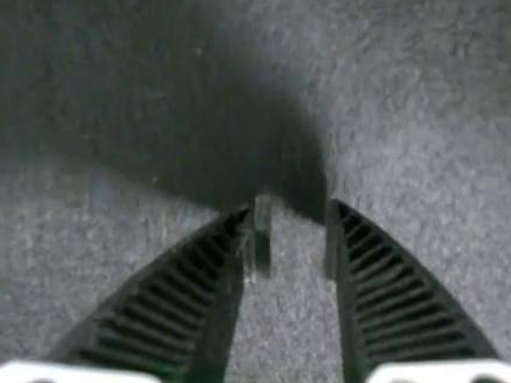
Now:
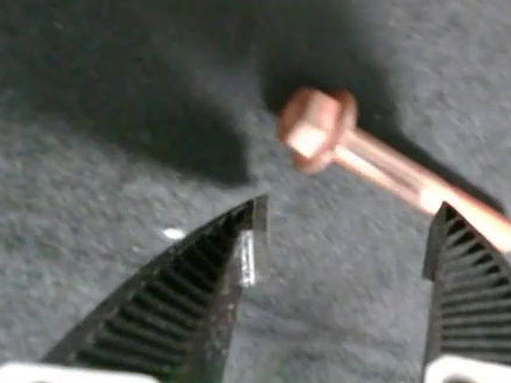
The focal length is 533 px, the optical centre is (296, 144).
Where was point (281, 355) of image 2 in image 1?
out of view
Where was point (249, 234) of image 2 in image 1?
moved
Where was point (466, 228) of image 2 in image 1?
on the gripper
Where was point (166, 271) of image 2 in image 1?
on the gripper
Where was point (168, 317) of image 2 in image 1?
on the gripper
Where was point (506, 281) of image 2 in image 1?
on the gripper
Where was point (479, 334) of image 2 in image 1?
on the gripper
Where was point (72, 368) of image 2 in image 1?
on the gripper
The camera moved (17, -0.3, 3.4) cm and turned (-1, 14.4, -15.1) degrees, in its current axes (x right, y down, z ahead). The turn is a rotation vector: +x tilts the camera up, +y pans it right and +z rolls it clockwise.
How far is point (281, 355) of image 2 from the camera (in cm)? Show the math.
In image 1: out of view, so can't triangulate
Estimated depth: about 14.4 cm
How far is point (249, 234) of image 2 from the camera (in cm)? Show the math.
In image 1: it moved, so can't triangulate
Estimated depth: about 11.5 cm
